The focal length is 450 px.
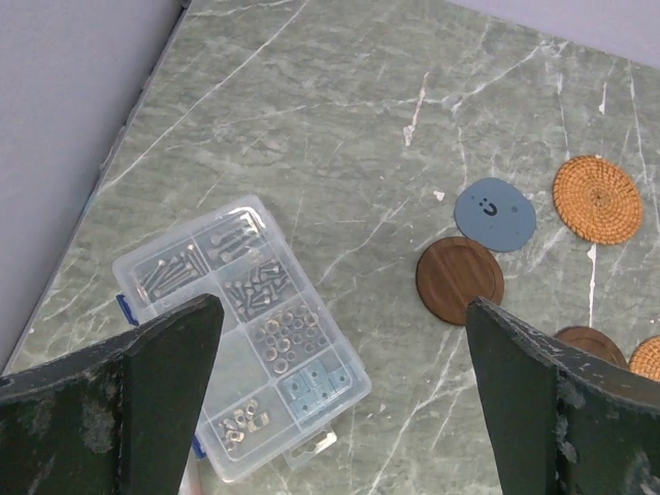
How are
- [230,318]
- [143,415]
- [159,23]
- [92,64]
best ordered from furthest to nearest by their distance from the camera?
[159,23], [92,64], [230,318], [143,415]

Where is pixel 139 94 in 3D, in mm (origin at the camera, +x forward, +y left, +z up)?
(498, 206, 167)

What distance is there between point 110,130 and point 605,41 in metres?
0.597

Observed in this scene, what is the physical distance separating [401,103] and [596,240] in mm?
261

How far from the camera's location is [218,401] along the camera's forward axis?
347 mm

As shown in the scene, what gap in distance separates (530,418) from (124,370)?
8.5 cm

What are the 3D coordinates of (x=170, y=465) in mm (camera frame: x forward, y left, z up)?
(111, 39, -54)

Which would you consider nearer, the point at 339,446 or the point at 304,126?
the point at 339,446

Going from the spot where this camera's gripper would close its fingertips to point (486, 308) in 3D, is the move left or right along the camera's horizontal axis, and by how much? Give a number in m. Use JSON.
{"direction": "right", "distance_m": 0.041}

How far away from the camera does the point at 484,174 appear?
1.571 ft

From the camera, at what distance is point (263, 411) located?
348 mm

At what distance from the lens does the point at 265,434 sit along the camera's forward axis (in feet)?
1.126

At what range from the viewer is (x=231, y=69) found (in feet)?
1.625

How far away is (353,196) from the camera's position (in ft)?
1.502

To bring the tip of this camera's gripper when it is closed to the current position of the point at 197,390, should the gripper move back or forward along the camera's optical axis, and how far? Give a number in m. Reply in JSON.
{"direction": "back", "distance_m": 0.021}

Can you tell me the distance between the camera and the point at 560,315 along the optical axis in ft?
1.427

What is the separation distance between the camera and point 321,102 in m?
0.491

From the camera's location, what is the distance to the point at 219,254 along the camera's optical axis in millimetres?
388

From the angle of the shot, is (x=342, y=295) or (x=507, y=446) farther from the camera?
(x=342, y=295)

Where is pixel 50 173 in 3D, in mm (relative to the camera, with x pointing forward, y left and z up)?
(405, 245, 65)

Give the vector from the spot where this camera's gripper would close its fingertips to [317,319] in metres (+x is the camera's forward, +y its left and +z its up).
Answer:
(0.227, 0.014, -0.042)

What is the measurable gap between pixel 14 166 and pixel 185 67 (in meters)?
0.205

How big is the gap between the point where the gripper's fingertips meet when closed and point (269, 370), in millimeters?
230

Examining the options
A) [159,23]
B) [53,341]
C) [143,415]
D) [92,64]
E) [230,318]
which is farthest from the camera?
[159,23]

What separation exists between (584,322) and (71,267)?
49.6cm

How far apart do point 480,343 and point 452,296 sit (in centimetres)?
30.6

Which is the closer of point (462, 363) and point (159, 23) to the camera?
point (462, 363)
